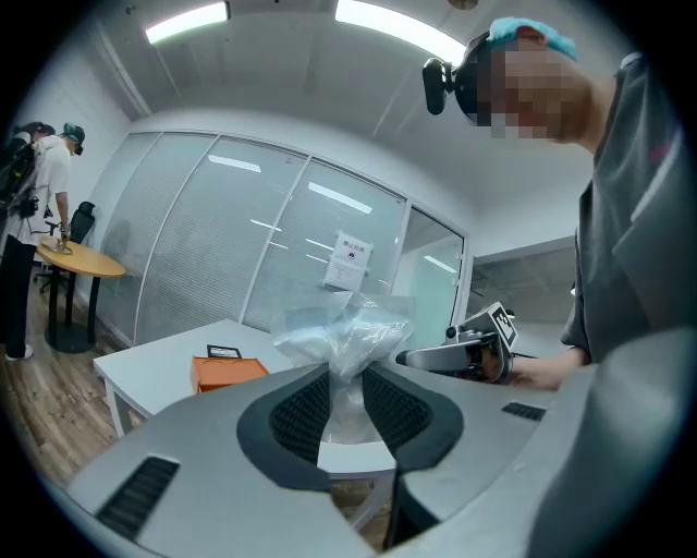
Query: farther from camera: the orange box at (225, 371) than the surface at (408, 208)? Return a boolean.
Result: false
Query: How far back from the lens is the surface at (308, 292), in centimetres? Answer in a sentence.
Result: In this image, the depth of the surface at (308, 292) is roughly 129.2 cm.
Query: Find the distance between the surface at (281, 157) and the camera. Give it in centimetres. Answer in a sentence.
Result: The camera sees the surface at (281, 157) at a depth of 132.9 cm.
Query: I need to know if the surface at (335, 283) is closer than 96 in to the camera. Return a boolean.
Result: true
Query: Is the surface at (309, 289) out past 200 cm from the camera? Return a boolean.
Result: false
